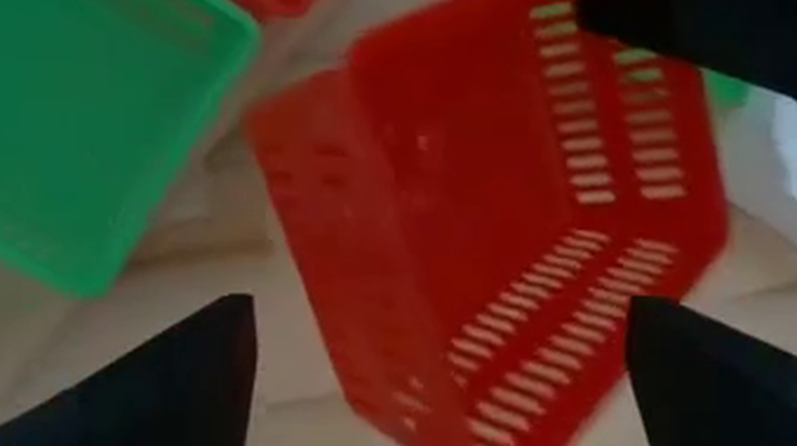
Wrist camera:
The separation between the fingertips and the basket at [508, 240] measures 0.157 m.
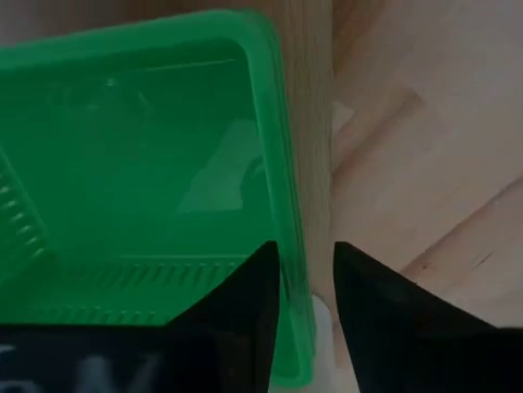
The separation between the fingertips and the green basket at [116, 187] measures 0.130 m.
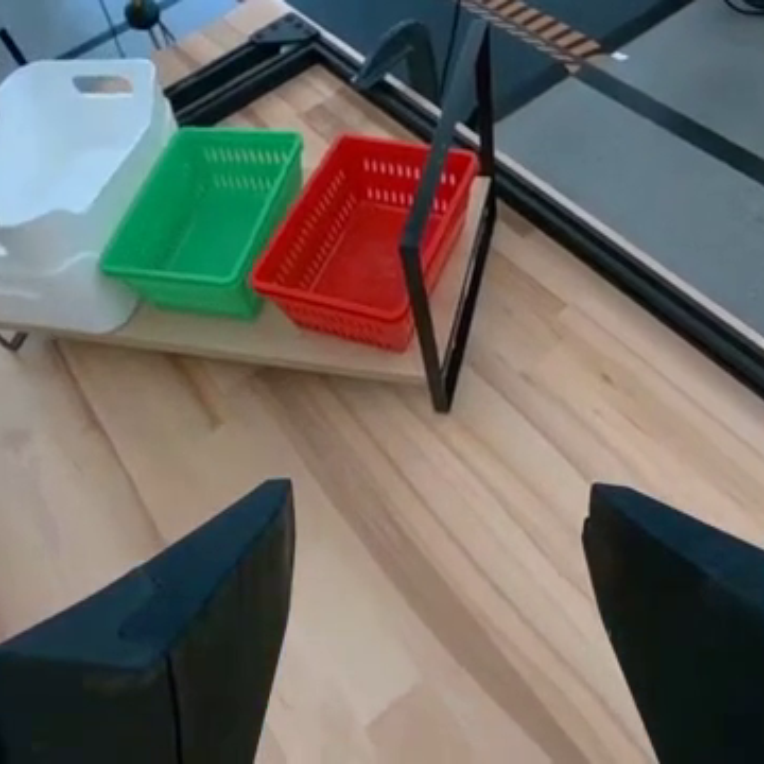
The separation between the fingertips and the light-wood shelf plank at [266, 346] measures 0.427 m.
